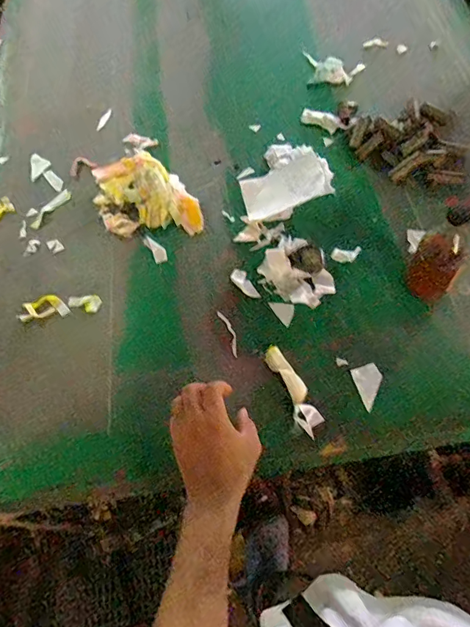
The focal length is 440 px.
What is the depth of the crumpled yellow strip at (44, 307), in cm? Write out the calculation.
Endpoints: (17, 317), (69, 308)
Physical size ~ 9.2 cm
Apparent size = sqrt((69 - 17)**2 + (317 - 308)**2) = 53 px
Distance = focal length * physical size / apparent size = 440 * 9.2 / 53 = 76.4 cm
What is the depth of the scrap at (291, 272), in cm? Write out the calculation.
Endpoints: (257, 273), (329, 273)
Physical size ~ 12.0 cm
Apparent size = 329 - 257 = 72 px
Distance = focal length * physical size / apparent size = 440 * 12.0 / 72 = 73.3 cm
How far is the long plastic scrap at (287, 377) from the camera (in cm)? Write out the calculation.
Endpoints: (268, 348), (304, 402)
Physical size ~ 9.7 cm
Apparent size = sqrt((304 - 268)**2 + (402 - 348)**2) = 65 px
Distance = focal length * physical size / apparent size = 440 * 9.7 / 65 = 65.7 cm
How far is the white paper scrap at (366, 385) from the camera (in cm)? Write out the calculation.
Endpoints: (351, 369), (370, 413)
Physical size ~ 6.9 cm
Apparent size = sqrt((370 - 351)**2 + (413 - 369)**2) = 48 px
Distance = focal length * physical size / apparent size = 440 * 6.9 / 48 = 63.2 cm
